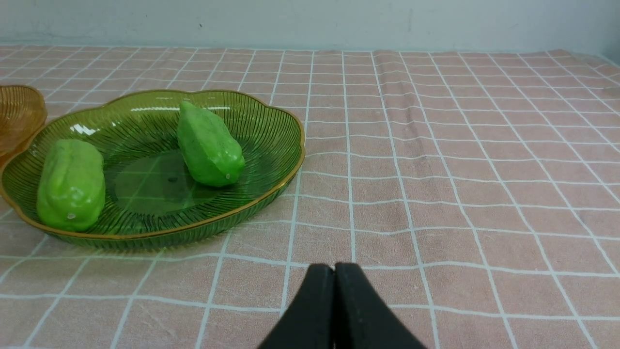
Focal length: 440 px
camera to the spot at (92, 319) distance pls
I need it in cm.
28.8
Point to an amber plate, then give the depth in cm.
(20, 111), 48.0 cm
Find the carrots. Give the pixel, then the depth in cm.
carrots not visible
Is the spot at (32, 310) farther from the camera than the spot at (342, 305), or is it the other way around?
spot at (32, 310)
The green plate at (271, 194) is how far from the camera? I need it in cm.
34.5
